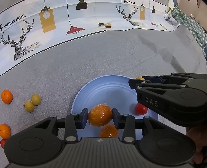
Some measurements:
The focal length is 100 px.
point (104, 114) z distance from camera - 13 cm.
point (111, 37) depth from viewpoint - 36 cm.
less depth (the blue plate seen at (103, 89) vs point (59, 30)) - The blue plate seen at (103, 89).
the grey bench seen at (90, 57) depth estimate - 29 cm.
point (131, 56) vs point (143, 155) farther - Point (131, 56).
